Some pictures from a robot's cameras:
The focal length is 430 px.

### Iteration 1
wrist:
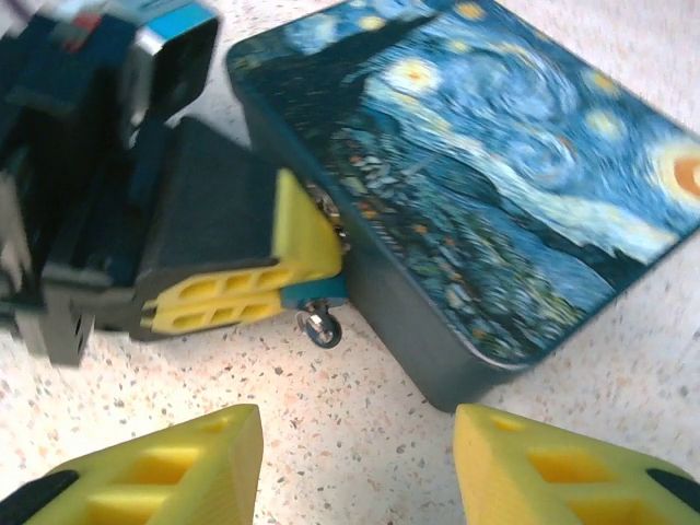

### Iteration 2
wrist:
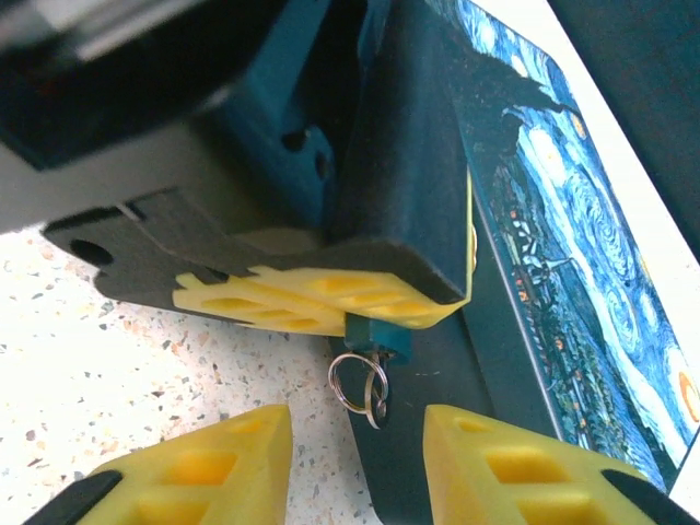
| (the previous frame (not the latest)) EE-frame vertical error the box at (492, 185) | 3.2 cm up. |
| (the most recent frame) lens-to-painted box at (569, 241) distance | 14.2 cm. |
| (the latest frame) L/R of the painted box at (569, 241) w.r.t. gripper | Right. |
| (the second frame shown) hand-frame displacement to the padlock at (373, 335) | 0.3 cm to the right; 1.8 cm up; 0.8 cm forward. |
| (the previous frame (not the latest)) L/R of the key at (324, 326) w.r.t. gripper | Left. |
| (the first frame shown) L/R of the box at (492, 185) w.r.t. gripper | Right. |
